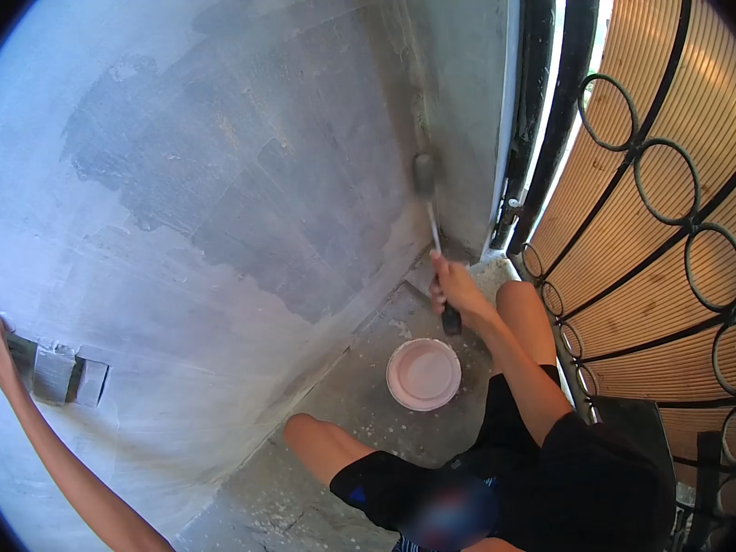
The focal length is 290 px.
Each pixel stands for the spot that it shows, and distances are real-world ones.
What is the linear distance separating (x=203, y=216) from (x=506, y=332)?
1.373 feet

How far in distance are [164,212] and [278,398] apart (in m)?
0.605

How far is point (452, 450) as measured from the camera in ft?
2.216

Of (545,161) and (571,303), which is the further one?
(571,303)

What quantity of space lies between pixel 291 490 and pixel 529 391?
32.00 inches

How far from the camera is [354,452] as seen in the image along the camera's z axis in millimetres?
527

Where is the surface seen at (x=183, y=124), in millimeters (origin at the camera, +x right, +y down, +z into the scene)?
(-166, -137, 188)

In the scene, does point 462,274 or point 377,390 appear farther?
point 377,390

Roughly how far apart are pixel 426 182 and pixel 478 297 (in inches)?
10.68

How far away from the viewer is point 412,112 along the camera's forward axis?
16.12 inches

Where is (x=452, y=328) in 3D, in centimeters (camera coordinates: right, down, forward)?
(12.9, 7.9, 41.7)

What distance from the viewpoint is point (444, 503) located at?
1.033 ft

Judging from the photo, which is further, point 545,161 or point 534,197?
point 534,197

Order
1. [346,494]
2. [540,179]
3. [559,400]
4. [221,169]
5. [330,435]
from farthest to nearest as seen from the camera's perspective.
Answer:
[330,435] > [346,494] > [540,179] > [559,400] > [221,169]

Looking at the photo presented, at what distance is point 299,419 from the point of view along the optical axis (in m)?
0.608

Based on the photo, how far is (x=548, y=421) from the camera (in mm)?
310

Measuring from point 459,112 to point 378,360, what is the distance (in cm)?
65.9

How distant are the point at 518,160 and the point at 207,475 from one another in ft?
3.871

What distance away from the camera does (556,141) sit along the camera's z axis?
0.327 m

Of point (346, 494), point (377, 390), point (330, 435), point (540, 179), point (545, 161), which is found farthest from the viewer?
point (377, 390)

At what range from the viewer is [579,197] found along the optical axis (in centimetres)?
35.0

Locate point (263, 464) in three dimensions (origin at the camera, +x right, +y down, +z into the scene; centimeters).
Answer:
(-34.6, 61.7, 74.0)

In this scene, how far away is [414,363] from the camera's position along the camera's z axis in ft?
2.394
